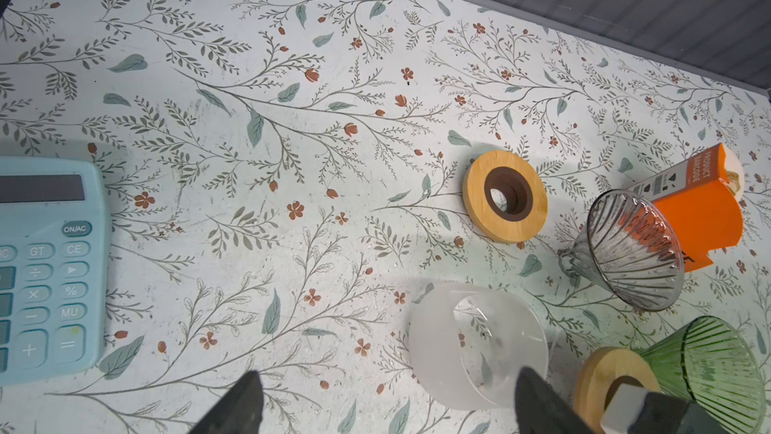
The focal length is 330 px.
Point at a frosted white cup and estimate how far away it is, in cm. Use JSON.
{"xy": [466, 374], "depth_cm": 23.1}
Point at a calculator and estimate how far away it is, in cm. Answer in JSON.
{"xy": [15, 215], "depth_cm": 23.5}
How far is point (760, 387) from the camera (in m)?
0.30
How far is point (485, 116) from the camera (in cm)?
41.9
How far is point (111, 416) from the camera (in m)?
0.24
